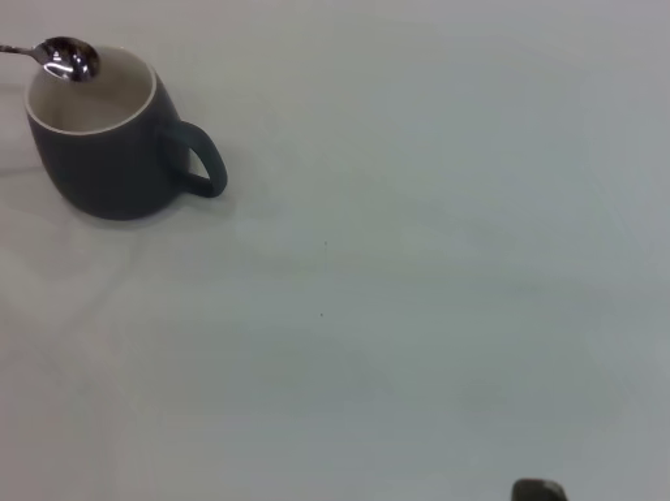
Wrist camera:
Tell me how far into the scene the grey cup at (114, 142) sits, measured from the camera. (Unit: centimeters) Along the camera's viewing axis, the grey cup at (114, 142) is 48.5 cm out.
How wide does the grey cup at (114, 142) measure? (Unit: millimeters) To fit around the grey cup at (114, 142), the fingers should spread 93 mm.
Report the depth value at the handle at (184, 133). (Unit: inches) Measured from the camera, the handle at (184, 133) is 20.0 in away.
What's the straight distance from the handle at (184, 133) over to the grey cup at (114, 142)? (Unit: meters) The real-world distance between the handle at (184, 133) and the grey cup at (114, 142) is approximately 0.044 m.
